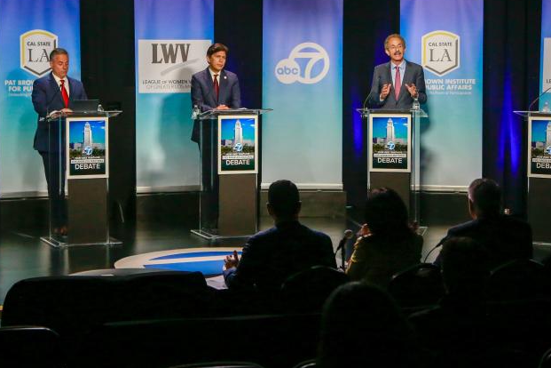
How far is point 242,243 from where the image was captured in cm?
899

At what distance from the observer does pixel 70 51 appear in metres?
10.00

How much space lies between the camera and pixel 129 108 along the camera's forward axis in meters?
10.6

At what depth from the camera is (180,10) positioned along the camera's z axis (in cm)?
1031

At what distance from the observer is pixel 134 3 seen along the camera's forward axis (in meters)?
10.3

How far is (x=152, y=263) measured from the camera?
310 inches

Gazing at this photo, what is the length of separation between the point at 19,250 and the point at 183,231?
6.17ft

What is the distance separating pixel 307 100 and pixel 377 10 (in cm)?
148

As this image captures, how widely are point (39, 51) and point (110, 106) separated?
4.89 ft

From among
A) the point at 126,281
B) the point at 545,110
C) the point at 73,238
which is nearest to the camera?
the point at 126,281

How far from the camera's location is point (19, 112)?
9775 mm

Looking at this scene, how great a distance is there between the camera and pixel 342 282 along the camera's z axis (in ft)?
14.4

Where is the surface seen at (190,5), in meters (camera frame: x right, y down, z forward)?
(-0.96, -2.00, 10.34)

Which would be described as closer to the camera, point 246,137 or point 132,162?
point 246,137

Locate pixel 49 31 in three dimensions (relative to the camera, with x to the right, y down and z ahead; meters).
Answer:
(-2.45, -1.65, 9.89)

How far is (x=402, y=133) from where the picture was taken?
9.29 metres

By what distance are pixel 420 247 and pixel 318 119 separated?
6.16 metres

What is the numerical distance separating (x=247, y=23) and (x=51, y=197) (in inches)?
136

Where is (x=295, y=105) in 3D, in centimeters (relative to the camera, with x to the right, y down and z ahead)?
(23, -91, 1078)

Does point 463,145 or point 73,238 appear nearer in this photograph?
point 73,238

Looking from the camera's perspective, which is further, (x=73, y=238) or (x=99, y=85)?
(x=99, y=85)

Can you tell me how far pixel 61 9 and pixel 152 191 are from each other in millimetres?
2242

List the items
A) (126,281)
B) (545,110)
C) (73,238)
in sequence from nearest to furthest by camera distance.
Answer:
(126,281) → (73,238) → (545,110)
